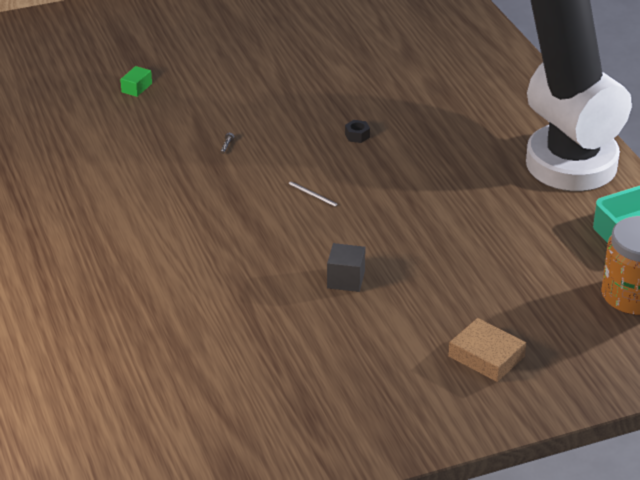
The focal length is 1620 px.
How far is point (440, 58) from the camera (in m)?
2.50
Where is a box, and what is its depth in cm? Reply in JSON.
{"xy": [487, 349], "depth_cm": 192.9}
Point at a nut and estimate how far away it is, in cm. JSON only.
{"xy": [357, 131], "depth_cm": 230.8}
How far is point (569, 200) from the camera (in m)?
2.21
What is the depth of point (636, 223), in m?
2.00
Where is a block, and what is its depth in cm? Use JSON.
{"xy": [346, 267], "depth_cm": 203.0}
